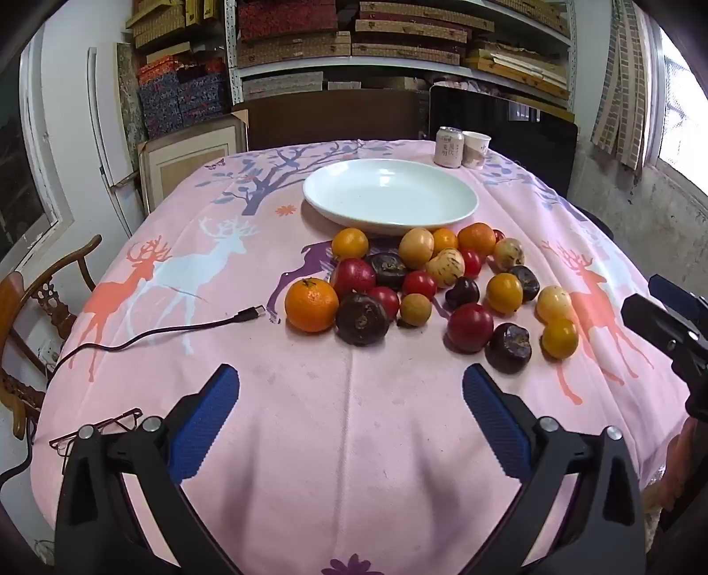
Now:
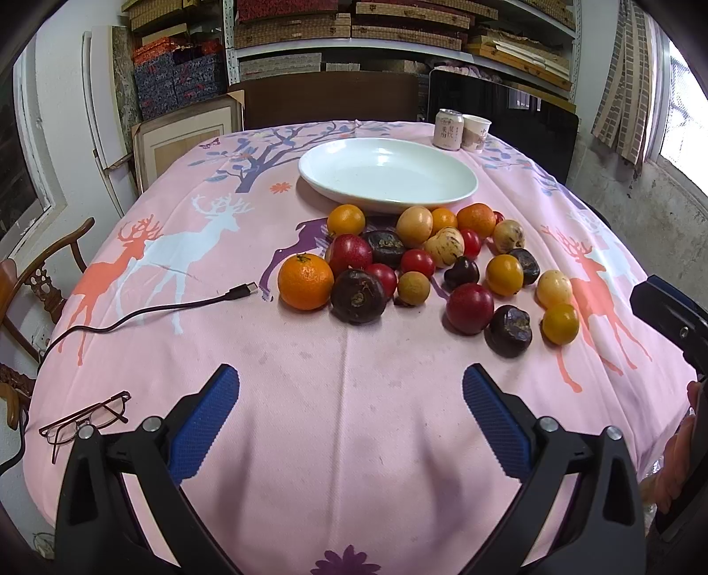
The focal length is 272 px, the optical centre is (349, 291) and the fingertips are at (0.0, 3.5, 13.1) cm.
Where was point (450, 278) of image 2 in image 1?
[451, 298]
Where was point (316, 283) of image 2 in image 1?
[321, 306]
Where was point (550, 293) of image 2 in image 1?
[549, 309]
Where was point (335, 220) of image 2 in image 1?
[339, 244]
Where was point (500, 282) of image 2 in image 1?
[500, 300]
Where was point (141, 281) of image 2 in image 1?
[151, 302]
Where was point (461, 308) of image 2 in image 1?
[462, 327]
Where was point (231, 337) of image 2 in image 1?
[240, 357]
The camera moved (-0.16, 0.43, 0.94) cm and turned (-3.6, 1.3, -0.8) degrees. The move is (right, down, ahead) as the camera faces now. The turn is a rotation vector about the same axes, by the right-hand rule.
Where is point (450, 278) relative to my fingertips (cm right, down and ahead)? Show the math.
Match in image 1: (451, 298)
Lens distortion: small
Corrected for the turn = (451, 298) rotated by (3.6, -1.3, 0.8) degrees = (444, 282)
Parallax in x = 444 - 450 = -6 px, too small to triangulate
Depth ≈ 22.8 cm
Right of the camera ≈ 8.9 cm
Down from the camera ≈ -1.1 cm
From the fingertips = (right, down, depth) - fingertips = (8.9, -1.1, 22.8) - (0.0, 3.5, 13.1) = (8.9, -4.6, 9.7) cm
Is that point where the fingertips would close? no
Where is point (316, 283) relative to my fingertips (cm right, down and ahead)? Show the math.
Match in image 1: (321, 306)
Lens distortion: small
Corrected for the turn = (321, 306) rotated by (3.6, -1.3, 0.8) degrees = (315, 288)
Parallax in y = 288 - 283 = 5 px, too small to triangulate
Depth ≈ 20.1 cm
Right of the camera = (x - centre x) * depth / focal length = (316 - 349) * 20.1 / 272 = -2.4 cm
Down from the camera = (y - centre y) * depth / focal length = (283 - 291) * 20.1 / 272 = -0.6 cm
From the fingertips = (right, down, depth) - fingertips = (-2.4, -0.6, 20.1) - (0.0, 3.5, 13.1) = (-2.4, -4.1, 7.0) cm
Is that point where the fingertips would close? no
